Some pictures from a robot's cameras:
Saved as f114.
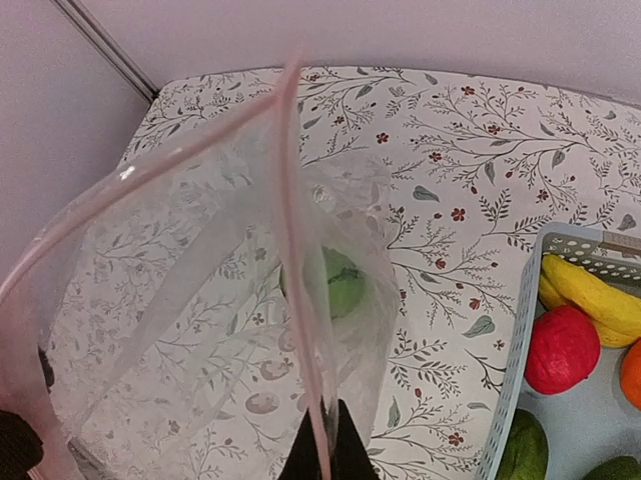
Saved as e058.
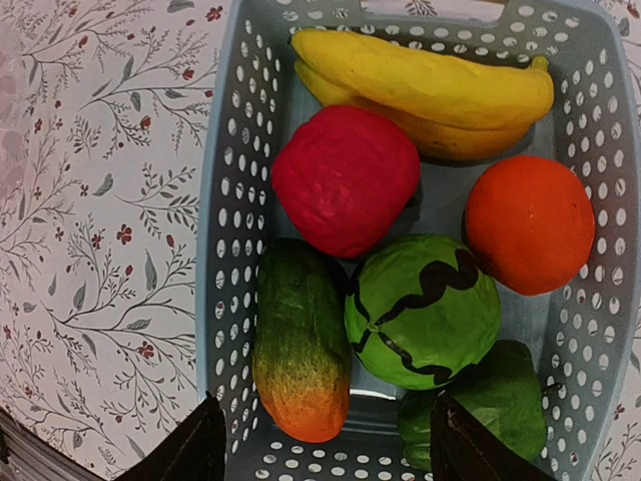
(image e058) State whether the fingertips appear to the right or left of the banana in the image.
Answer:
Left.
